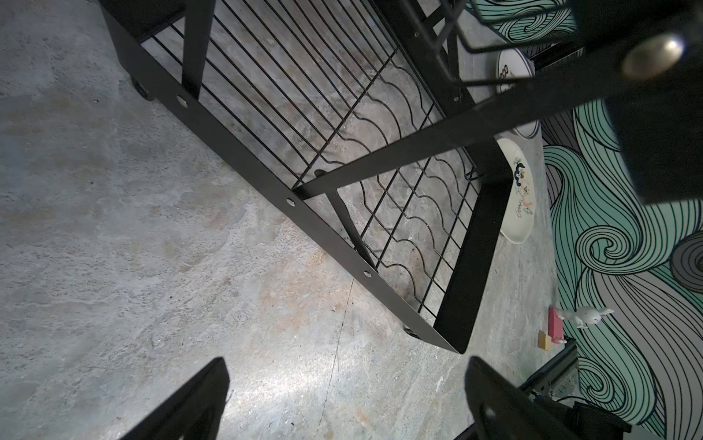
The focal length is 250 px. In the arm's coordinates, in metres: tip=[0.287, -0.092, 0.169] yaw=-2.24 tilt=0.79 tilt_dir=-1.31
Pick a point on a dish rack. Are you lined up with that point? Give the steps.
Dish rack: at (323, 92)
Where the gripper would land if lowered vertically: (253, 305)
Offset right in the picture ≈ 0.064 m
Offset up in the picture ≈ 0.219 m
Picture right, in the arm's axes = (cos(yaw), sin(yaw)) = (cos(-2.24), sin(-2.24)) = (-0.620, -0.784)
Picture up, in the arm's axes = (-sin(yaw), cos(yaw)) = (0.784, -0.620)
Move = offset right * picture right + offset up * picture up = 0.064 * (-0.620, -0.784) + 0.219 * (0.784, -0.620) = (0.132, -0.186) m
New position = tip + move = (0.287, -0.092) + (0.132, -0.186) = (0.419, -0.278) m
Length of the move = sqrt(0.132^2 + (-0.186)^2) = 0.228 m
Lined up (within 0.02 m)? 0.228 >= 0.02, so no
